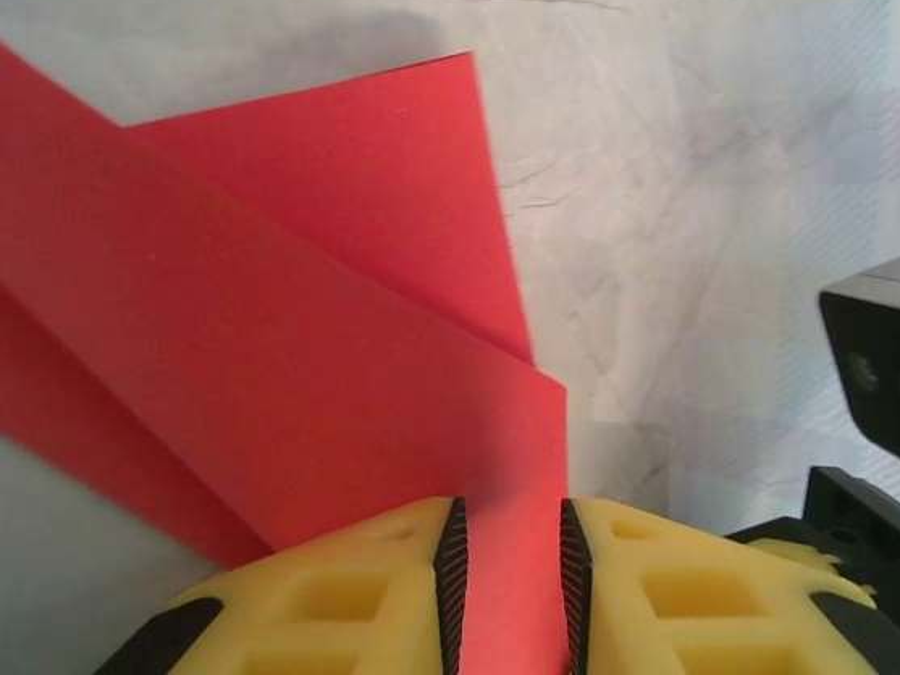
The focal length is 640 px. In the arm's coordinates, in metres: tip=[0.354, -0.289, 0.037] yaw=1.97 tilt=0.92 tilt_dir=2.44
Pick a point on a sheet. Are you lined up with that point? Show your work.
Sheet: at (293, 336)
Spot straight below the gripper: (465, 511)
Error right in the image ~ -0.030 m
Error up in the image ~ 0.031 m
Image right, in the arm's axes = (cos(yaw), sin(yaw)) = (cos(1.97), sin(1.97)) = (-0.389, 0.921)
Image up, in the arm's axes = (-sin(yaw), cos(yaw)) = (-0.921, -0.389)
Move = error right * image right + error up * image up = -0.030 * (-0.389, 0.921) + 0.031 * (-0.921, -0.389) = (-0.017, -0.040) m
Target = tip + move = (0.354, -0.289) + (-0.017, -0.040) = (0.337, -0.329) m
Distance to move = sqrt((-0.017)**2 + (-0.040)**2) = 0.043 m
Lined up (within 0.02 m)? 0.043 >= 0.02, so no
